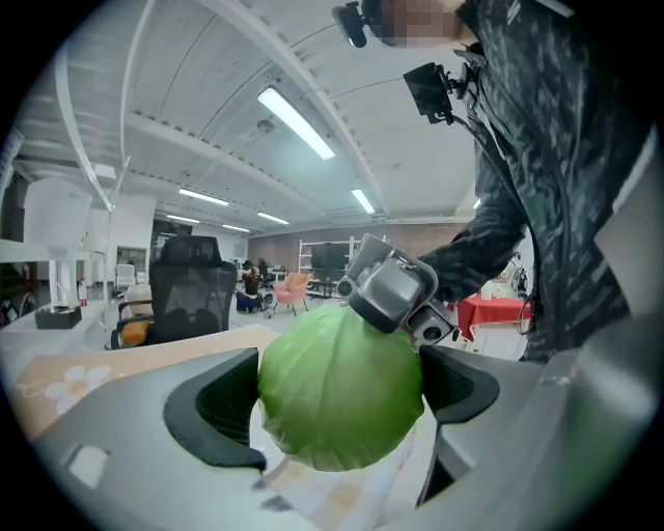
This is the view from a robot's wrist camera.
Q1. what is distance of the point at <459, 222> to the camera
A1. The depth is 3.84m.

Q2. quick check: the point at <248, 170> or the point at <336, 267> closer to cam?
A2. The point at <248, 170> is the nearer one.

Q3. For this image, determine the depth of the point at <302, 228>.
A3. Roughly 5.57m from the viewpoint.

Q4. Is the point at <272, 302> less than 2m away from where the picture was taken?
A4. no

Q5. Checking: how far is the point at <288, 162> from my camera right now?
A5. The camera is 2.58m from the point at <288, 162>.

Q6. distance from camera to the point at <327, 157>?
A6. Maybe 1.91m.

